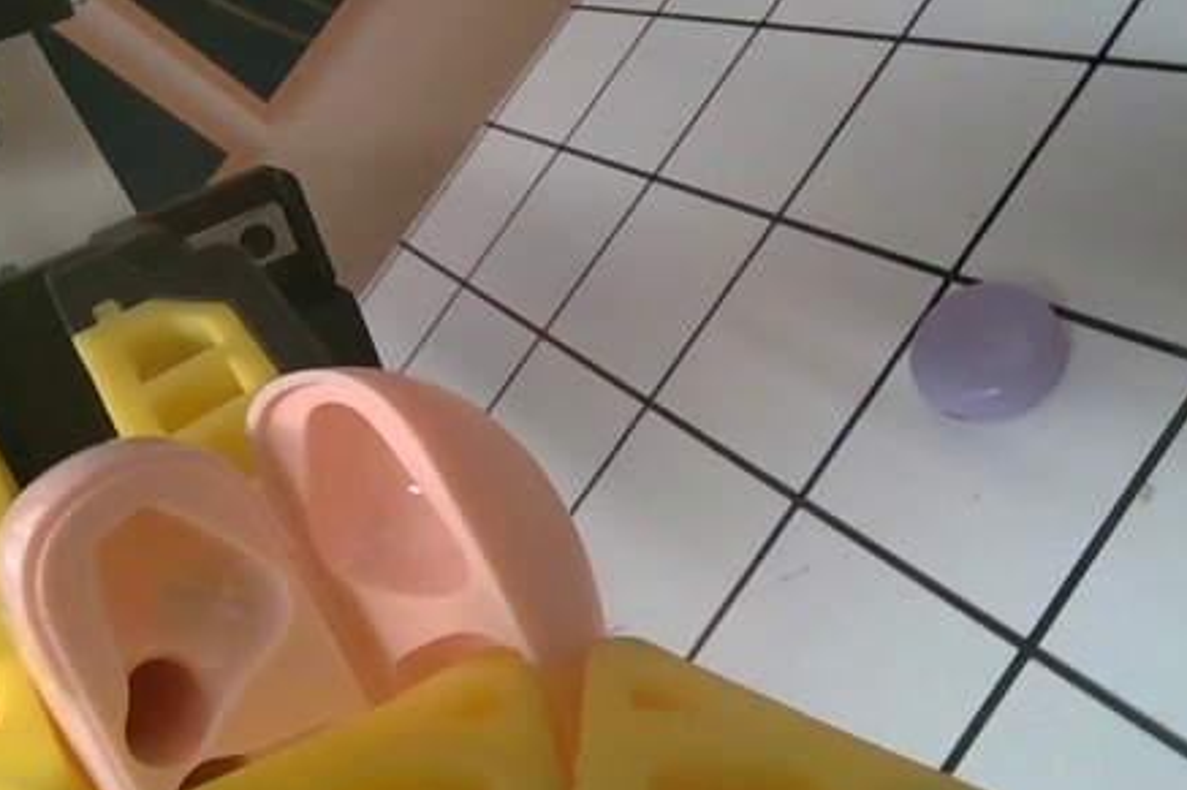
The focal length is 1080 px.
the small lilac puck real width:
1.9 inches
